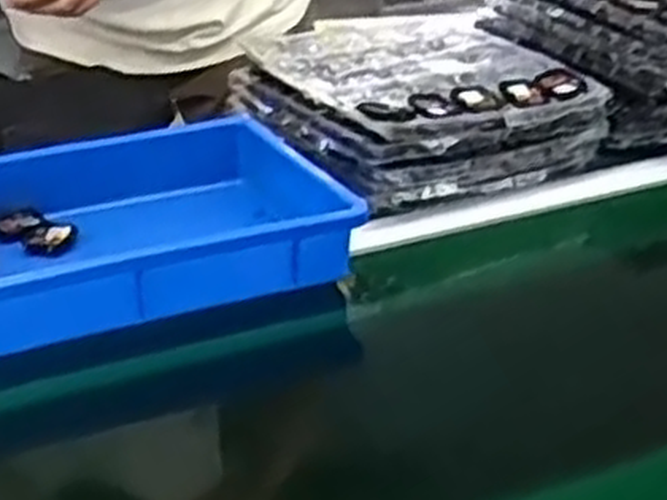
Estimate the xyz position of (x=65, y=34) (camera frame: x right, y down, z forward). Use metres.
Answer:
(-0.316, -0.254, 1.211)

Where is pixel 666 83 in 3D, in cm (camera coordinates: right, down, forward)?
(30.8, -15.4, 100.9)

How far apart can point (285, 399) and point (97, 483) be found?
272 mm

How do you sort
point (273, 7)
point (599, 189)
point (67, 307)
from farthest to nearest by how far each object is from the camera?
1. point (273, 7)
2. point (599, 189)
3. point (67, 307)

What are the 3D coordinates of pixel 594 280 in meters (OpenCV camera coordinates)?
(0.276, 0.033, 1.135)

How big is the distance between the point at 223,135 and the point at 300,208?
0.12m

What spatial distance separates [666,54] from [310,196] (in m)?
0.38

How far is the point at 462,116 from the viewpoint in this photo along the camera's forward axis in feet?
3.07

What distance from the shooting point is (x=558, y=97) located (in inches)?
39.25

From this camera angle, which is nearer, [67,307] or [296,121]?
[67,307]

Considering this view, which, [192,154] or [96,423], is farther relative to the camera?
[96,423]

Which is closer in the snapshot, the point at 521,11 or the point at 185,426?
the point at 521,11

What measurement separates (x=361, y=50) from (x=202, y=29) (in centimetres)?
21.7

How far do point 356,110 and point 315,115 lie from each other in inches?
2.17

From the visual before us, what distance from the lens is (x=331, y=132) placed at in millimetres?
950

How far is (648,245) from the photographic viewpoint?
3.672 feet

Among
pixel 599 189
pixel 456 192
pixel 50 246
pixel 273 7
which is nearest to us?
pixel 50 246

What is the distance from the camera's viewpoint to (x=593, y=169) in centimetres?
106.7

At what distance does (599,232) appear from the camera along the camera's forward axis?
108.9 cm

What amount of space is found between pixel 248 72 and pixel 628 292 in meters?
0.47

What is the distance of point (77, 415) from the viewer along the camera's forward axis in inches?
51.03

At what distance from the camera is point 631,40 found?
1.04 metres

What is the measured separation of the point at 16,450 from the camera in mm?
1298
